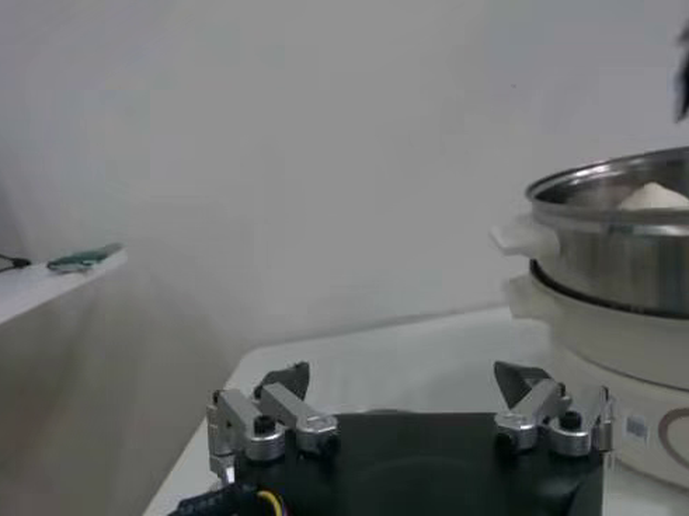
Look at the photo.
What's the camera depth reading for the steamer seen at (684,239), in mm? A rough figure will do. Return JSON. Answer: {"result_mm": 259}
How far does the spot at pixel (644,181) lie from the point of view of this shot, in mm? A rough figure will do. Return JSON. Answer: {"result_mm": 456}
At what distance from the camera does the spot at pixel (47,275) appear, in mm? A rough figure will do. Return JSON. Answer: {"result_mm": 545}
How far is the spot at pixel (619,202) from me, looking through this camera, in mm? A rough figure will do. Return JSON. Answer: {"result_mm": 452}
Is the camera more than 200mm away from the spot at pixel (623,296)? Return JSON. Answer: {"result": true}
